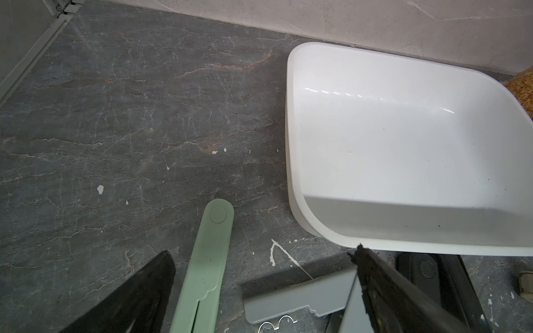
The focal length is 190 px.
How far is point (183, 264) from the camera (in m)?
0.191
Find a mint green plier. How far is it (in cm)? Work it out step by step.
Location: (207, 259)
Edge pixels: (188, 264), (223, 273)
Apparent size = √((223 - 188)² + (273 - 264)²) = 36 px
Physical size ≈ 3.3 cm
Distance from the camera = focal length × physical size / apparent size = 190 × 3.3 / 36 = 17.4 cm
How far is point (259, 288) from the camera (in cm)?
19.1
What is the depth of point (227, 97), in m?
0.288
